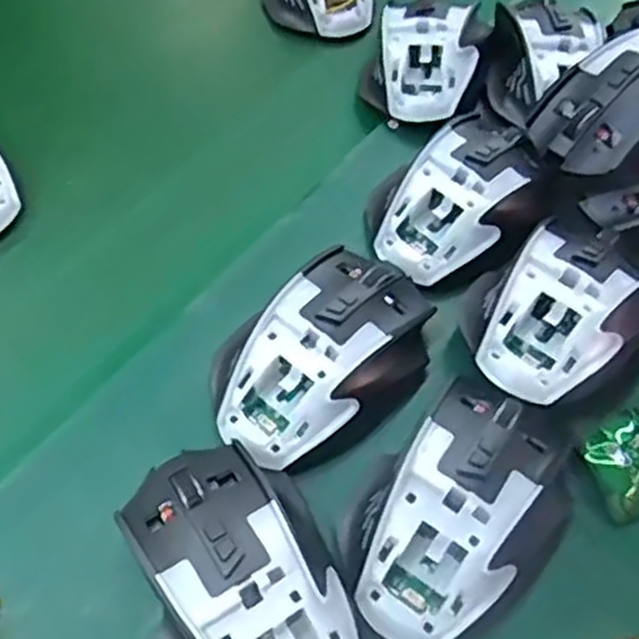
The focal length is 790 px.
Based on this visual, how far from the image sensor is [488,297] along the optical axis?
0.369 metres

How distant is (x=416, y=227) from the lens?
0.409m

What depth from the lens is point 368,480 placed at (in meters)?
0.347

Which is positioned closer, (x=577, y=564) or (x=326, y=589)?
(x=326, y=589)

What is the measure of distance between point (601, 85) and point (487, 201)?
0.087 m

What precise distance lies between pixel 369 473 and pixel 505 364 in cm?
7.7

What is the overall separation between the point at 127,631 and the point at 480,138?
293mm

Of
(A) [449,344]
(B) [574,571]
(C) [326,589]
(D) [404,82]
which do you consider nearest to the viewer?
(C) [326,589]

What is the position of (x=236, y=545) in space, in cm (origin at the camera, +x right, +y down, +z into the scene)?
(-3.1, 8.3, 29.8)

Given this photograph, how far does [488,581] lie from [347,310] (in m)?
0.124

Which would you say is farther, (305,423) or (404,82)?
(404,82)

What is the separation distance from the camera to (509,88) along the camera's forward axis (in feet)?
1.546

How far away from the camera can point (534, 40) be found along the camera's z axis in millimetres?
458

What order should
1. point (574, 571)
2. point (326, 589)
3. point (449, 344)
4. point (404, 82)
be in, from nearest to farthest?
point (326, 589) → point (574, 571) → point (449, 344) → point (404, 82)

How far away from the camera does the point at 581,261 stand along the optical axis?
36.1cm

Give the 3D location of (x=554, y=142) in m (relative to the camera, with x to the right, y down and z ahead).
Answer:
(0.123, -0.093, 0.414)

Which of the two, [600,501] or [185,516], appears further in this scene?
[600,501]

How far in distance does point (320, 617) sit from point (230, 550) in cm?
4.1

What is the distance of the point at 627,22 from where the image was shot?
498 millimetres

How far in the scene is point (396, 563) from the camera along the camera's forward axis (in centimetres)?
32.4

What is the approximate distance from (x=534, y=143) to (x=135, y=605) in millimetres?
301

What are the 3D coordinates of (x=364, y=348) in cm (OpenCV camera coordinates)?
(2.0, 1.3, 35.1)

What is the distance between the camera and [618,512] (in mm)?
351
